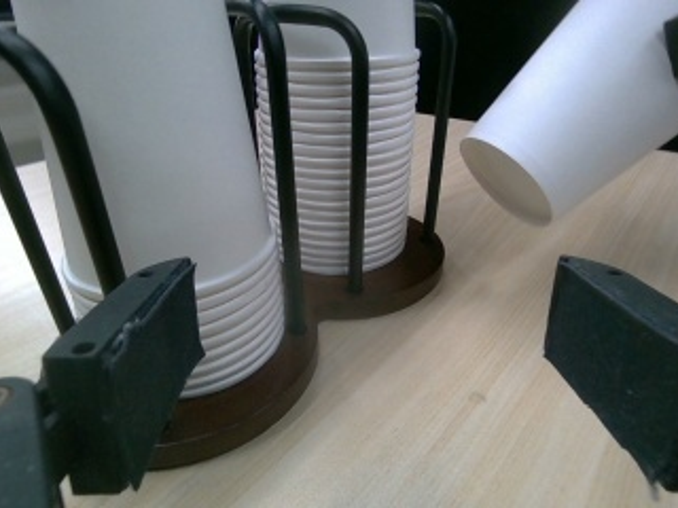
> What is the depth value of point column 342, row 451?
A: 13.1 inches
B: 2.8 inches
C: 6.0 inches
C
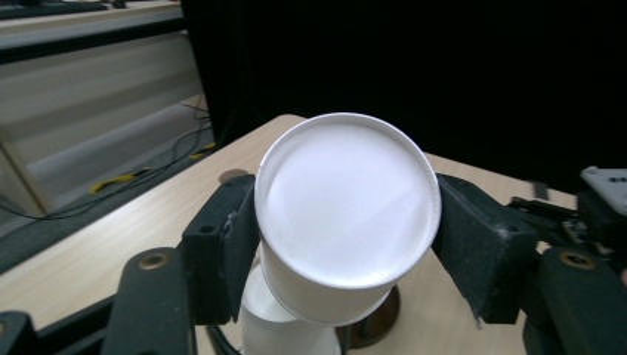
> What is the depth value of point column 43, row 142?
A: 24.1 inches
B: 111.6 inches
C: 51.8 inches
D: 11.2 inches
C
